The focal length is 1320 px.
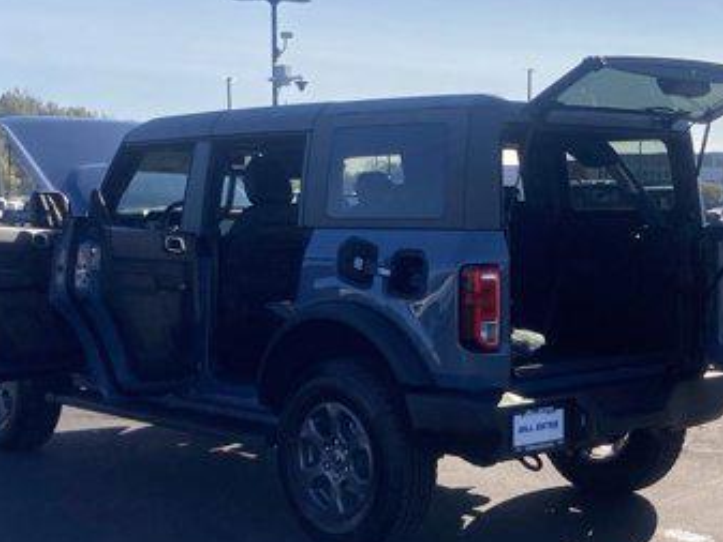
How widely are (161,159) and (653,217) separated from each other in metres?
2.75

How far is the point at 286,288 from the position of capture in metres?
7.12

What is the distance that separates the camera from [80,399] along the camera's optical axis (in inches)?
297

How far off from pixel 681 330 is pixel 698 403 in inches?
13.8

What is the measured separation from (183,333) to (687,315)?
2.61m

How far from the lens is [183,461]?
322 inches

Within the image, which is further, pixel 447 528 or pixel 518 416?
pixel 447 528

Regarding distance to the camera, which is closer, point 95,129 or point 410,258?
point 410,258

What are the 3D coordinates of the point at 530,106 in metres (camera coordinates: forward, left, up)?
(5.55, -0.71, 0.69)

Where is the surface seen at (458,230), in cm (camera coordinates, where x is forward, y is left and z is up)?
(547, -40, 17)

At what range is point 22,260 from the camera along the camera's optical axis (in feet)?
24.2

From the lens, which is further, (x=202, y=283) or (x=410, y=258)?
(x=202, y=283)

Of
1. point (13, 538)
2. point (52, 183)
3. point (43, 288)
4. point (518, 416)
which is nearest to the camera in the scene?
point (518, 416)

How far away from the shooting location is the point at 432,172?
5.65 meters

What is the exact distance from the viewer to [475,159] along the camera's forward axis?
5498mm

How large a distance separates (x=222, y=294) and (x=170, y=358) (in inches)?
17.2

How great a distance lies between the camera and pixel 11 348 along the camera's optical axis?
7275 mm

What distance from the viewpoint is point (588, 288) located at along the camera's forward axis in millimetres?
6620

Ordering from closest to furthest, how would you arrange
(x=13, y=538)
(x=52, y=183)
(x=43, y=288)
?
(x=13, y=538) < (x=43, y=288) < (x=52, y=183)

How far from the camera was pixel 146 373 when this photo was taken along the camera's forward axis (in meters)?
7.00

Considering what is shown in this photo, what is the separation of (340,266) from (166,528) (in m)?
1.67

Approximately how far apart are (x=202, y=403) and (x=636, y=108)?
268cm

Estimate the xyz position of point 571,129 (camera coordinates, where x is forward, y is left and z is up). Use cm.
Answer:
(618, -98, 66)
